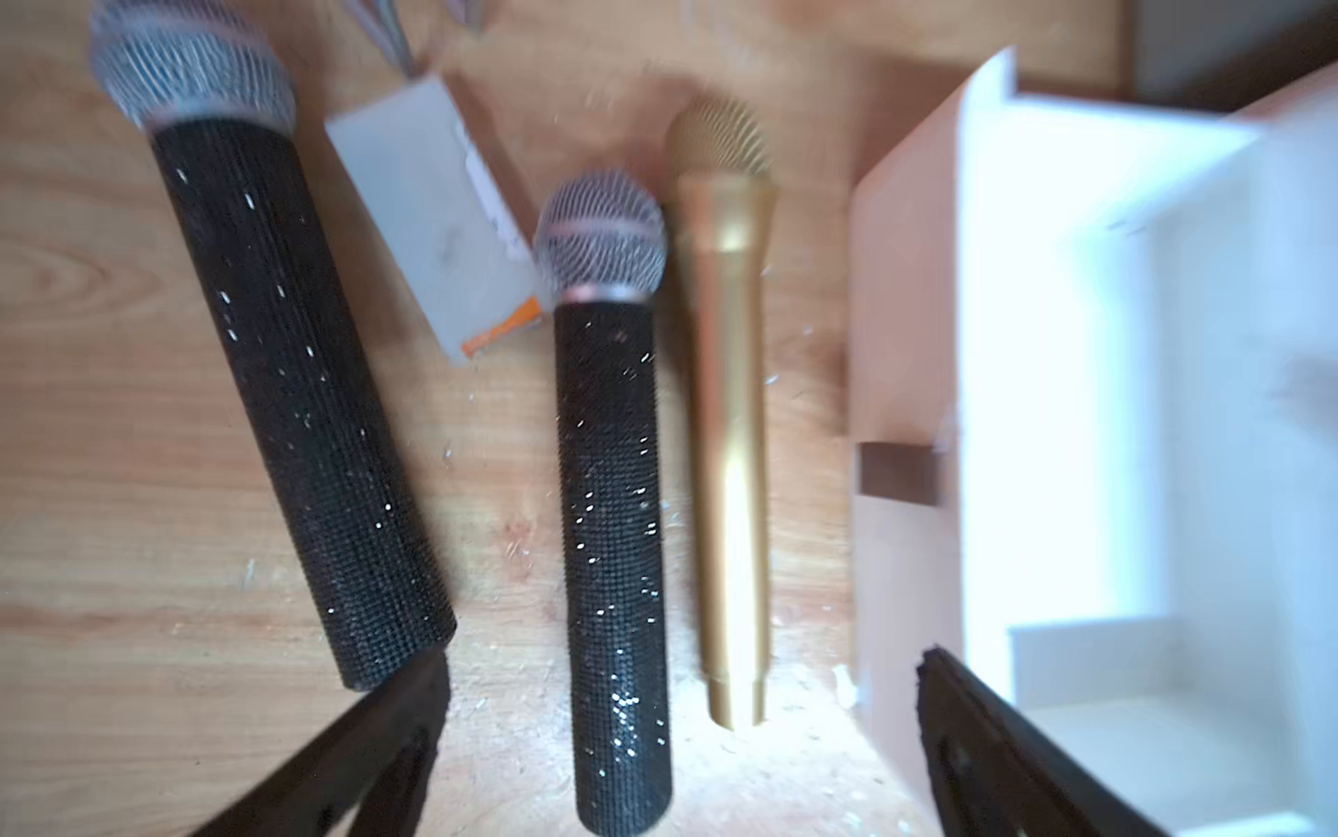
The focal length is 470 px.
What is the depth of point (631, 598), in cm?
17.1
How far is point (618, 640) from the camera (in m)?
0.169
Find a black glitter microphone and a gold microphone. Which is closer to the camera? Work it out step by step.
Black glitter microphone: at (188, 68), depth ≈ 14.8 cm
Gold microphone: at (718, 144), depth ≈ 17.8 cm
Comparison: 14.8 < 17.8
Closer to the camera: black glitter microphone
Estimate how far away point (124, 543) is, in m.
0.181
